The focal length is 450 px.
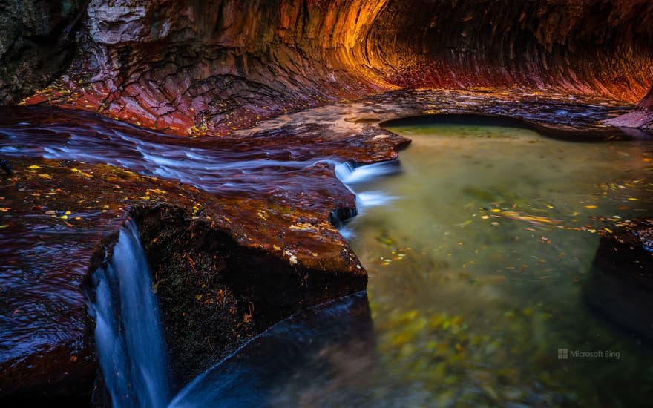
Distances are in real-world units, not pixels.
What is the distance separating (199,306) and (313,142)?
4.40m

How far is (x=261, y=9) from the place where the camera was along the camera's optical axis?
9.28 meters

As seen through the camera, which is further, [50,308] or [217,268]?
[217,268]

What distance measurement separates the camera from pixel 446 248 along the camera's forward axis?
4215 mm

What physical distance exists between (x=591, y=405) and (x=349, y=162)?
425cm

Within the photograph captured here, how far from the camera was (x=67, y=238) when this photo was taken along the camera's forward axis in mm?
2082

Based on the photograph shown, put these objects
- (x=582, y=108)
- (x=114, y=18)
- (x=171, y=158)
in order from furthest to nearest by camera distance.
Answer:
(x=582, y=108) > (x=114, y=18) > (x=171, y=158)

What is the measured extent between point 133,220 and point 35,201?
508 mm

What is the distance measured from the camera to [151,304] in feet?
8.43

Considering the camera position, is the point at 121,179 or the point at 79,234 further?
the point at 121,179

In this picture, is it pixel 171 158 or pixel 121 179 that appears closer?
pixel 121 179

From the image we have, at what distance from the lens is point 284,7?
998cm

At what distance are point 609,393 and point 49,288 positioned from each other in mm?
2883

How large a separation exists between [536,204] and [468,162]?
75.6 inches

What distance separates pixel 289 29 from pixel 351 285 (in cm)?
839

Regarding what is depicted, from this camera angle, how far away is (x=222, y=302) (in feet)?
9.66

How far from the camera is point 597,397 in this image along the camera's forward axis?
8.30ft

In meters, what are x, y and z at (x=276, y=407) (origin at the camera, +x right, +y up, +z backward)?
(-0.28, -1.15, -2.55)

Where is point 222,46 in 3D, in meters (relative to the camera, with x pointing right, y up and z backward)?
(-1.96, 2.99, -8.58)

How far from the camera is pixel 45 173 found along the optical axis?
2.89 meters

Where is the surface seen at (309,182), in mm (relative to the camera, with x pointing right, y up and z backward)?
(-193, 242, -5012)

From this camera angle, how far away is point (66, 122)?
193 inches

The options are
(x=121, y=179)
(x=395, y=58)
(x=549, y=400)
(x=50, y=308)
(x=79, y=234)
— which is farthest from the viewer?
(x=395, y=58)
